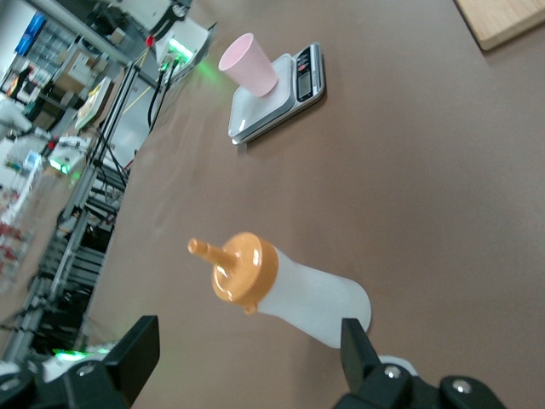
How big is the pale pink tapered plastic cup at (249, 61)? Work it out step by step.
True size ≈ 10.3 cm
Opposite edges: (229, 47), (277, 81)
Size in pixels = √((277 − 229)² + (81 − 47)²) = 59 px
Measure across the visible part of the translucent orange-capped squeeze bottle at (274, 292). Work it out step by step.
True size ≈ 4.7 cm
Opposite edges: (265, 313), (290, 259)
Size in pixels = √((290 − 265)² + (313 − 259)²) = 60 px
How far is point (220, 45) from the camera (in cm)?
98.8
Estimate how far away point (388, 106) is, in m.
0.43
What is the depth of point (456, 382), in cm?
9.8
